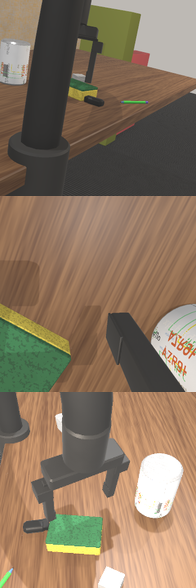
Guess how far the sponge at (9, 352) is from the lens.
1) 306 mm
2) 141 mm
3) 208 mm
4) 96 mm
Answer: 2
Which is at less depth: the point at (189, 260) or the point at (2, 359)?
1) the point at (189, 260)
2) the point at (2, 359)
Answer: 2
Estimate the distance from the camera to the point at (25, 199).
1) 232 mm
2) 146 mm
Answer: 2
